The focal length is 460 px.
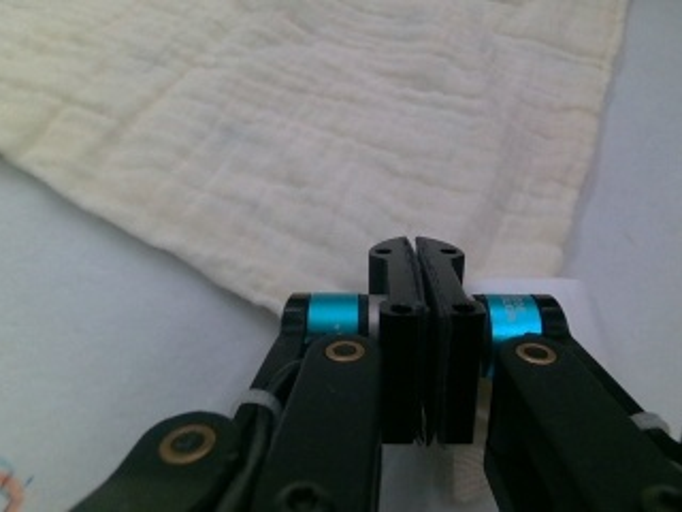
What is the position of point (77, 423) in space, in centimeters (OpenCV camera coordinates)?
(-5.6, 3.6, 10.1)

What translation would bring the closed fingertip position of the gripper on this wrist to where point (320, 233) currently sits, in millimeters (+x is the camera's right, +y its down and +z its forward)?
(-21, -14, 14)

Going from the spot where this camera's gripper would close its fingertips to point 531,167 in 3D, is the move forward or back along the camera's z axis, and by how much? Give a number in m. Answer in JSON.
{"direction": "forward", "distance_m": 0.028}

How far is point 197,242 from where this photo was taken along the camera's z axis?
0.407ft

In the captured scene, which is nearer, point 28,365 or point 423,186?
point 28,365

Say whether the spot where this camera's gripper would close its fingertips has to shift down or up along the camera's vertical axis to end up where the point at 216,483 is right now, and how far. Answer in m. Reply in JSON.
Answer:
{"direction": "down", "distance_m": 0.017}

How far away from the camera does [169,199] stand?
0.429ft

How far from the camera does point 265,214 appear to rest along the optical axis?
129mm

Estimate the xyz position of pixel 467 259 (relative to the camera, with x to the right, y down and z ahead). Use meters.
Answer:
(0.031, 0.001, 0.113)

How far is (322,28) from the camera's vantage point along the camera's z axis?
0.170 m

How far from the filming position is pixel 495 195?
0.135m

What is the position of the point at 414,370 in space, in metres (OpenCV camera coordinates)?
(0.013, 0.019, 0.078)

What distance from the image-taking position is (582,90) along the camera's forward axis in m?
0.160

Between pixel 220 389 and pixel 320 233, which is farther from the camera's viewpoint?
pixel 320 233

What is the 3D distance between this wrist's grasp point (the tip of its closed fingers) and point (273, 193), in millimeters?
48

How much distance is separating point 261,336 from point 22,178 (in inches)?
3.26

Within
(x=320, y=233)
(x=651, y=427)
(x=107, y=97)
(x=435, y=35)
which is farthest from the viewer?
(x=435, y=35)

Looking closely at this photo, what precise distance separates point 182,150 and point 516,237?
101 mm

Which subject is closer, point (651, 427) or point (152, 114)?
point (651, 427)

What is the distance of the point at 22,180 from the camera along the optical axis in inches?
5.20

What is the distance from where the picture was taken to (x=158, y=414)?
0.103m

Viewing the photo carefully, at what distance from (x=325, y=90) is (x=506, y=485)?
0.128 m

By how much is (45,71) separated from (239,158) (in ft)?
0.241

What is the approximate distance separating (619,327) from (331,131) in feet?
0.326

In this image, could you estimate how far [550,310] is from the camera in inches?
3.14

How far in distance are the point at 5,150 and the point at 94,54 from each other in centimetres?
4.5

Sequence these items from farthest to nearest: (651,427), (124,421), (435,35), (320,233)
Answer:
(435,35) > (320,233) > (124,421) > (651,427)
